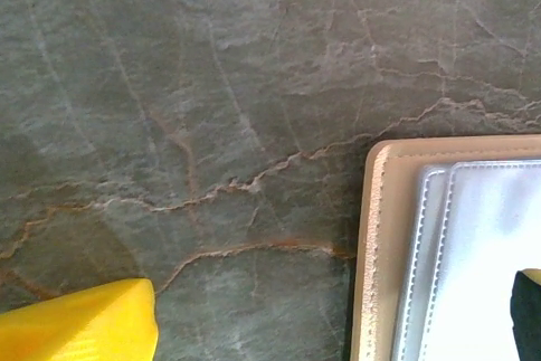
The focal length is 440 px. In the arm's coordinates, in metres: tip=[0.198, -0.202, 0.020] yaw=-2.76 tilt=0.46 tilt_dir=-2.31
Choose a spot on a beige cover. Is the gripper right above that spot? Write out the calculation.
Beige cover: at (396, 162)
Where the gripper would land: (318, 264)
Gap right in the image ≈ 0.017 m
Gap up in the image ≈ 0.026 m
Image right, in the arm's axes = (cos(yaw), sin(yaw)) = (cos(-2.76), sin(-2.76)) = (-0.928, -0.372)
Image up, in the arm's axes = (-sin(yaw), cos(yaw)) = (0.372, -0.928)
Move = gap right · image right + gap up · image up = 0.017 · (-0.928, -0.372) + 0.026 · (0.372, -0.928) = (-0.006, -0.030) m
Goal = tip + move = (0.198, -0.202) + (-0.006, -0.030) = (0.192, -0.232) m
Length of the move = √((-0.006)² + (-0.030)²) = 0.031 m
Lined up (within 0.02 m)? 0.031 ≥ 0.02, so no
